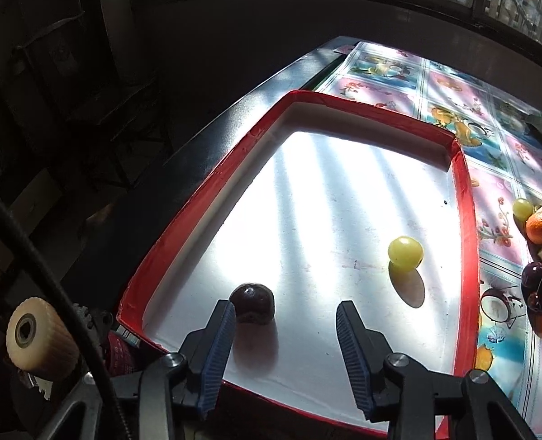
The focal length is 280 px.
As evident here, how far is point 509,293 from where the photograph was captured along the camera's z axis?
0.162m

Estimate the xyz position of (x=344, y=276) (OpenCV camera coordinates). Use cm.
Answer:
(5.0, 3.8, 18.1)

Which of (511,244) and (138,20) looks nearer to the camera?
(511,244)

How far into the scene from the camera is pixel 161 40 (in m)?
1.422

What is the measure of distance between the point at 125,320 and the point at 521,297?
298mm

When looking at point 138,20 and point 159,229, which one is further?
point 138,20

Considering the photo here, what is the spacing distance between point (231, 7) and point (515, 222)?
1584 mm

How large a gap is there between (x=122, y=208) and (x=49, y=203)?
1378 mm

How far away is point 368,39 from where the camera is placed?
1.060 m

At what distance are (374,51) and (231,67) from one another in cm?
119.8

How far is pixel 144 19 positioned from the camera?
132.2 cm

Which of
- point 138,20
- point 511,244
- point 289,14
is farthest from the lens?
point 138,20

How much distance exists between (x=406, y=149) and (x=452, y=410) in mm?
272

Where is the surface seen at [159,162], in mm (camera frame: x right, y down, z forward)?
(-626, -327, 1452)

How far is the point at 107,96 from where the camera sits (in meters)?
1.132

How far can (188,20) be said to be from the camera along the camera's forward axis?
128.9 cm

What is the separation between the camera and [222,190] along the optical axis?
0.228 m

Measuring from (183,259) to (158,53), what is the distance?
6.136 ft

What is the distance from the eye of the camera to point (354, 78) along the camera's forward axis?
40.9 cm

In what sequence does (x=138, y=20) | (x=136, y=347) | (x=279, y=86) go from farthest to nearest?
(x=138, y=20) > (x=279, y=86) > (x=136, y=347)

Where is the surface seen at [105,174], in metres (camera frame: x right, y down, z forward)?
(-0.927, -0.263, 1.354)

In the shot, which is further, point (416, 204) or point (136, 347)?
point (416, 204)

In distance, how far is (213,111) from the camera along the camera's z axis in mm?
1750
